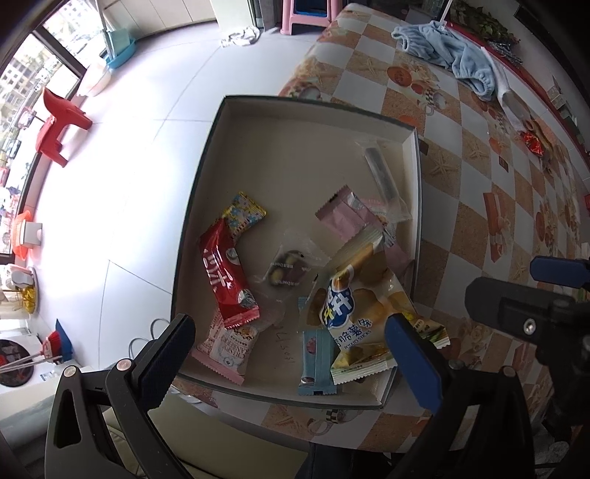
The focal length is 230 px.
At which pixel can you see a light blue packet, and how far away, in cm? Format: JSON -> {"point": [315, 361], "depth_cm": 18.6}
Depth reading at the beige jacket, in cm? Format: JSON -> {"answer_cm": null}
Where in the image do you see a shallow cardboard box, and how far from the camera (in cm)? Format: JSON -> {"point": [221, 110], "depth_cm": 19.2}
Locate a mauve packet and estimate the distance from the camera (cm). Format: JSON -> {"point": [343, 213], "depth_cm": 18.1}
Point to the red bar, then give the depth in cm. Format: JSON -> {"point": [225, 273], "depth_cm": 18.1}
